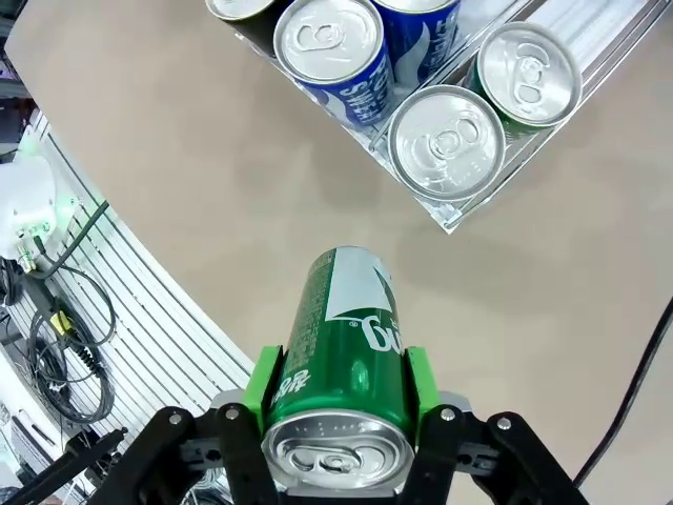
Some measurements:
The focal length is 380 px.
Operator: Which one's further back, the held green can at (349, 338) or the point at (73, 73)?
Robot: the point at (73, 73)
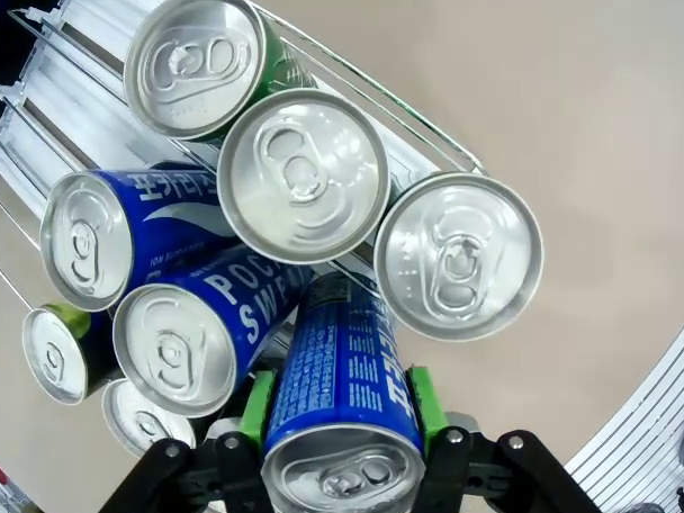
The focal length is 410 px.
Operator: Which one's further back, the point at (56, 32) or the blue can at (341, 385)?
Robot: the point at (56, 32)
